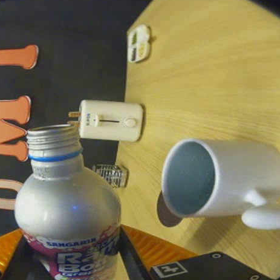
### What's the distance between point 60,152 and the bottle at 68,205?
approx 3.1 cm

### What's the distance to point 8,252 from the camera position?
Approximately 7.2 cm.

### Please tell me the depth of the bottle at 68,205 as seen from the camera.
About 8.7 cm.

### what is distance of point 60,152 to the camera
I'd say 9.0 cm.

